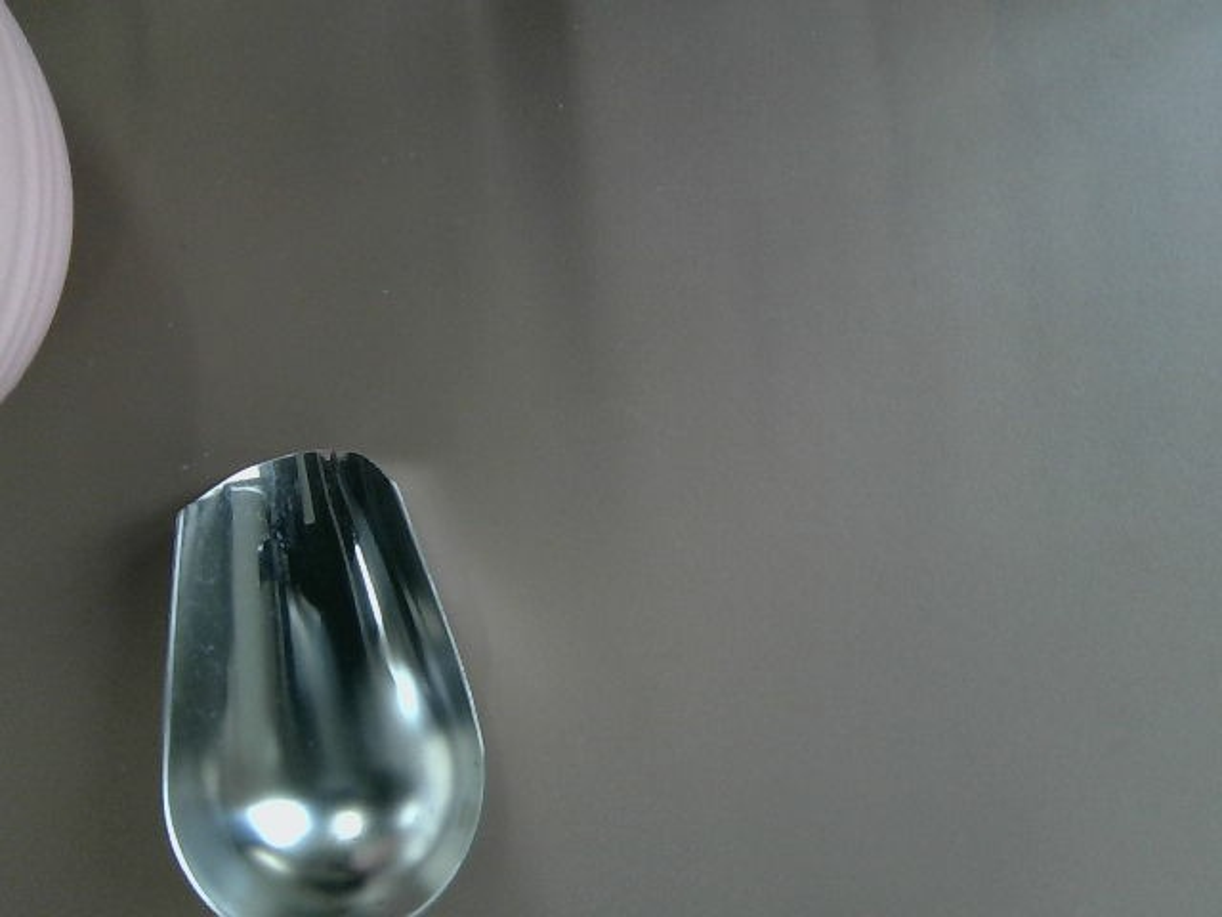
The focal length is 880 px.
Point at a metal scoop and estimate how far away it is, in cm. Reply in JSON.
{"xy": [314, 688], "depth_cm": 27.7}
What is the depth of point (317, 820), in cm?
27.8
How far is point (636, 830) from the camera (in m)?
0.311
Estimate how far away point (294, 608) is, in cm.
27.8
